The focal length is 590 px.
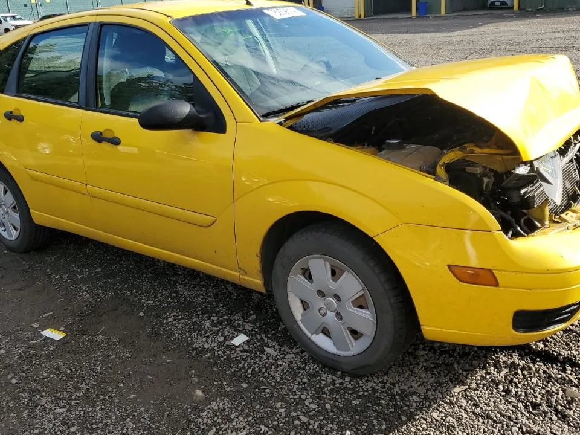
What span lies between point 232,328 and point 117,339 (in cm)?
65

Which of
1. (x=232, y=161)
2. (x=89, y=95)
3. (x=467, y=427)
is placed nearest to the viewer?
(x=467, y=427)

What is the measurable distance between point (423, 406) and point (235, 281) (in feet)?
3.84

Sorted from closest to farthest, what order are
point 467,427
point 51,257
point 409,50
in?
1. point 467,427
2. point 51,257
3. point 409,50

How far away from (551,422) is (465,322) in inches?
21.5

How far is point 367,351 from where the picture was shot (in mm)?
2697

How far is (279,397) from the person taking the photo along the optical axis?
108 inches

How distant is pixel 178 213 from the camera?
324cm

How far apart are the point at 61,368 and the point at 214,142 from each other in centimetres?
143

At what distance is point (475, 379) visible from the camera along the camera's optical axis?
276 cm

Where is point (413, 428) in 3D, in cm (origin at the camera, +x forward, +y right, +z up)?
(249, 52, -89)

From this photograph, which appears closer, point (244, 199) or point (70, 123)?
point (244, 199)

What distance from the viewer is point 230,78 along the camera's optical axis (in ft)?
10.1

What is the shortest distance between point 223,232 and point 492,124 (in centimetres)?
145

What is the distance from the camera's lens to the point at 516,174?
2540 mm

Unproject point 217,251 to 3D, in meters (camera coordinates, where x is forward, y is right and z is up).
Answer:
(3.17, -0.39, -0.18)

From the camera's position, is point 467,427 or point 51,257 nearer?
point 467,427

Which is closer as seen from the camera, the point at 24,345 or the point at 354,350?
the point at 354,350

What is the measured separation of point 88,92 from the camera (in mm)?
3624

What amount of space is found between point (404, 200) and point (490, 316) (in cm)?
58

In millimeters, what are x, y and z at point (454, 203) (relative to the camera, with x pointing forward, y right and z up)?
(2301, 646, 54)

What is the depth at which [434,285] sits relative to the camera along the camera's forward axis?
241 cm

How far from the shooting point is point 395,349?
2630mm
